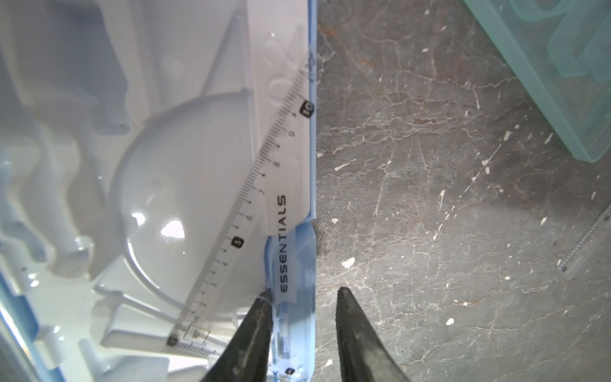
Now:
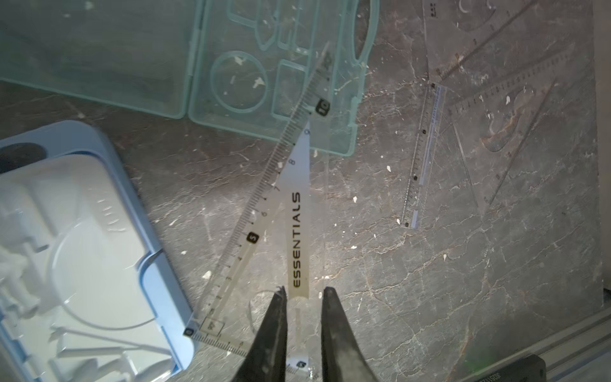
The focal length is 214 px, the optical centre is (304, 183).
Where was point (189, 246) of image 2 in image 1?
[345, 213]
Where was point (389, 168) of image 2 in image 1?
[593, 195]
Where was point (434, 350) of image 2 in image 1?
out of view
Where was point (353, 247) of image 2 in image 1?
[507, 278]
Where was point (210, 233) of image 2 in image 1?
[380, 204]
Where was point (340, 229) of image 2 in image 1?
[509, 251]
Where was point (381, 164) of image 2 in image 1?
[591, 186]
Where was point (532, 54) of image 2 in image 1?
out of view
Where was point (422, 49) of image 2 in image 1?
out of view
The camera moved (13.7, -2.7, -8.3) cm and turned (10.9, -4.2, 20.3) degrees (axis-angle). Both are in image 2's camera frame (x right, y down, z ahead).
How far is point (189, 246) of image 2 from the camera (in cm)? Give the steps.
In image 1: (345, 213)
Lens distortion: small
With the camera's turn undone = (345, 213) rotated by (-10.9, 4.2, -20.3) degrees = (379, 236)
Parallax in x = 379 - 189 = 190 px
Pixels from centre = 379 - 304 = 75 px
Depth = (focal length * move right - pixels from centre * move ahead) / parallax = (214 * 13.7 - 75 * (-8.3)) / 190 = (2931.8 - (-622.5)) / 190 = 3554.3 / 190 = 18.7 cm
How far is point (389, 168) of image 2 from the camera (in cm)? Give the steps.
In image 1: (593, 195)
Lens distortion: small
With the camera's turn undone = (593, 195) rotated by (-10.9, 4.2, -20.3) degrees = (628, 124)
Parallax in x = 628 - 389 = 239 px
Pixels from centre = 628 - 304 = 324 px
Depth = (focal length * move right - pixels from centre * move ahead) / parallax = (214 * 13.7 - 324 * (-8.3)) / 239 = (2931.8 - (-2689.2)) / 239 = 5621 / 239 = 23.5 cm
